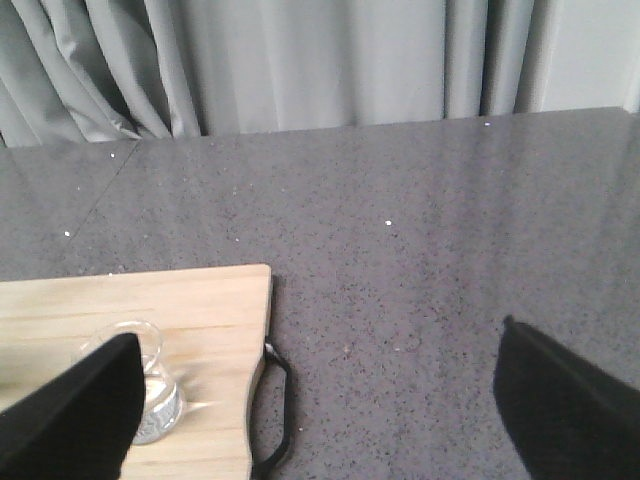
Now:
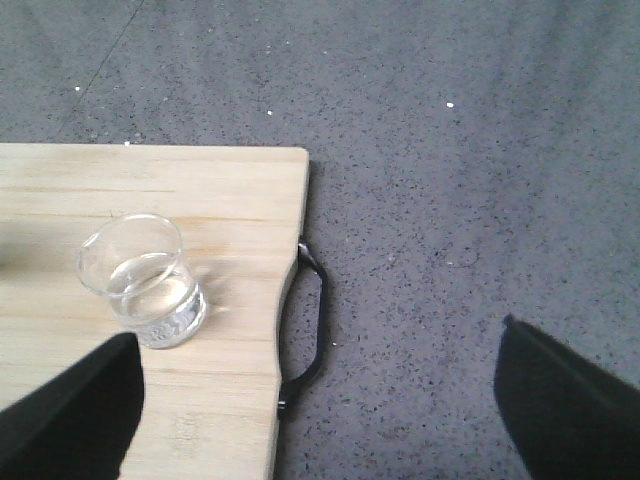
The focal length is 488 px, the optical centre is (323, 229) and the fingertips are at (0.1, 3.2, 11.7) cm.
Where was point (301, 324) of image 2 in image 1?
[270, 414]
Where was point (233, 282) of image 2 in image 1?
[207, 381]
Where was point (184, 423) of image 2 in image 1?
out of view
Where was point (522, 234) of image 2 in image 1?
[456, 320]
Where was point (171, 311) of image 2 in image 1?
[152, 408]
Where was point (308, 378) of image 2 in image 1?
[277, 460]
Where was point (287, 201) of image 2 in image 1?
[253, 308]
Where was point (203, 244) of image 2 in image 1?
[179, 351]
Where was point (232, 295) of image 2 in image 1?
[206, 392]
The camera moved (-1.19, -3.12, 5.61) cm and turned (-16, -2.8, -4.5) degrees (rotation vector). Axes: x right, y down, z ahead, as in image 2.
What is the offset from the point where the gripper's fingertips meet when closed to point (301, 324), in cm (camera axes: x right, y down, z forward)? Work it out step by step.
Match in image 1: (270, 414)
Lens distortion: small
With the camera's turn undone = (270, 414) rotated by (16, 2.8, 4.5) degrees = (288, 266)
Disparity in y = 266 − 324 = -58 px
Pixels from centre = 266 − 229 = 37 px
Depth = (focal length × move down − pixels from centre × move ahead) ÷ disparity = (488 × (-3.12) − 37 × 5.61) ÷ (-58) = (-1522.56 − 207.57) ÷ (-58) = -1730.13 ÷ (-58) = 29.8 cm
Right of the camera = (x − centre x) × depth ÷ focal length = (301 − 323) × 29.8 ÷ 488 = -1.3 cm
Down from the camera = (y − centre y) × depth ÷ focal length = (324 − 229) × 29.8 ÷ 488 = 5.8 cm
From the fingertips = (right, down, depth) − fingertips = (-1.3, 5.8, 29.8) − (0.1, 3.2, 11.7) = (-1.4, 2.6, 18.1) cm
Between the fingers? no
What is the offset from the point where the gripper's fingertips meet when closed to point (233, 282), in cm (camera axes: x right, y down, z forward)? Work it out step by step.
Match in image 1: (207, 381)
Lens distortion: small
With the camera's turn undone = (207, 381) rotated by (16, 2.8, 4.5) degrees = (231, 231)
Disparity in y = 231 − 282 = -51 px
Pixels from centre = 231 − 229 = 2 px
Depth = (focal length × move down − pixels from centre × move ahead) ÷ disparity = (488 × (-3.12) − 2 × 5.61) ÷ (-51) = (-1522.56 − 11.22) ÷ (-51) = -1533.78 ÷ (-51) = 30.1 cm
Right of the camera = (x − centre x) × depth ÷ focal length = (233 − 323) × 30.1 ÷ 488 = -5.6 cm
Down from the camera = (y − centre y) × depth ÷ focal length = (282 − 229) × 30.1 ÷ 488 = 3.3 cm
From the fingertips = (right, down, depth) − fingertips = (-5.6, 3.3, 30.1) − (0.1, 3.2, 11.7) = (-5.7, 0.1, 18.4) cm
Between the fingers? no
